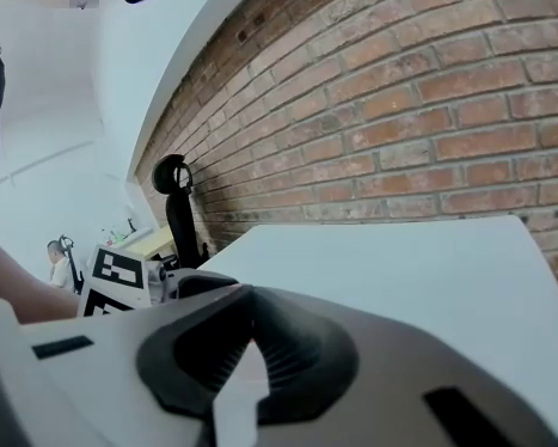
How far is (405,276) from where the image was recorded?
0.909 ft

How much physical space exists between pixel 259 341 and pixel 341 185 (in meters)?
0.425

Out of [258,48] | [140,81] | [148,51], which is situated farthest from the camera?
[140,81]

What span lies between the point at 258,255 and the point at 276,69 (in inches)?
20.38

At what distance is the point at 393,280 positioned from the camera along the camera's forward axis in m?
0.284

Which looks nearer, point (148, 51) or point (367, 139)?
point (367, 139)

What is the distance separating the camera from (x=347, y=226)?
0.491 meters

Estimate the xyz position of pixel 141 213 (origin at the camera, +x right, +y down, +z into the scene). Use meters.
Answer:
(-1.702, -0.087, 1.892)

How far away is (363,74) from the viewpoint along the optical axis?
0.931ft

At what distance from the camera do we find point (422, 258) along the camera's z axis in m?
0.289

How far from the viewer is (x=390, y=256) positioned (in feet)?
1.094

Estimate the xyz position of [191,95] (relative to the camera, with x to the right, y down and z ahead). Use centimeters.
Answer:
(-36.0, -53.1, 58.8)

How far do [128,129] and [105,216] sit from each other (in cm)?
137.2

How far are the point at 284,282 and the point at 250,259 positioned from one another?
165mm

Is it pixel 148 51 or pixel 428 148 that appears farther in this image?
pixel 148 51

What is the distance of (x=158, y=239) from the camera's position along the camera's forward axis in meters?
1.168

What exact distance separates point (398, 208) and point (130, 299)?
19.65 inches

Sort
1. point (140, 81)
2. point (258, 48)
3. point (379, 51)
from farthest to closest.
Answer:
point (140, 81)
point (258, 48)
point (379, 51)

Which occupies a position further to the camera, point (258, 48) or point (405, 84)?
point (258, 48)

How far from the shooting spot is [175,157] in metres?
0.647

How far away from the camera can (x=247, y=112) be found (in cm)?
49.6

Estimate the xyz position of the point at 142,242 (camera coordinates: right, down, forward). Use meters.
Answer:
(-1.119, 0.182, 1.272)
